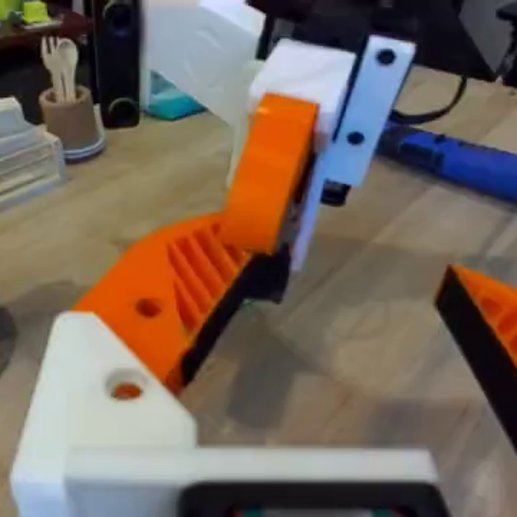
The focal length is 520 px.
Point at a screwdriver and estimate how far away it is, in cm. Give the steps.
Location: (491, 171)
Edge pixels: (470, 189), (482, 146)
Size in the image = √((482 - 470)² + (189 - 146)²) = 45 px
Physical size ≈ 4.5 cm
Depth = focal length × physical size / size in the image = 520 × 4.5 / 45 = 52.0 cm
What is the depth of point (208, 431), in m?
0.329
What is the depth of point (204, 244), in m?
0.162
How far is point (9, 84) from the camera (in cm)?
286.1
